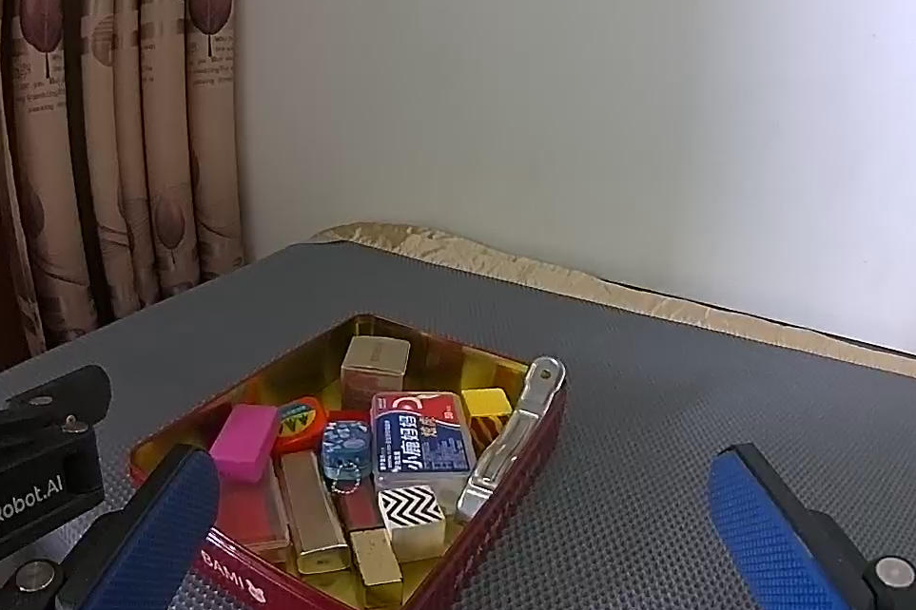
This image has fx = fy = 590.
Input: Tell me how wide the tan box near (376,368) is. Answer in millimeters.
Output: 50
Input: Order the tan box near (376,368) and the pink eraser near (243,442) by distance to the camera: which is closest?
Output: pink eraser
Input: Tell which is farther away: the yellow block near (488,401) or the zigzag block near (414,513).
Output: yellow block
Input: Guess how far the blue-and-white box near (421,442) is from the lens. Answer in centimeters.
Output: 38.2
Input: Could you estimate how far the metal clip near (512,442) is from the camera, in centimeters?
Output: 36.3
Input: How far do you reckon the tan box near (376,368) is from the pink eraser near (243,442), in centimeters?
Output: 11.9
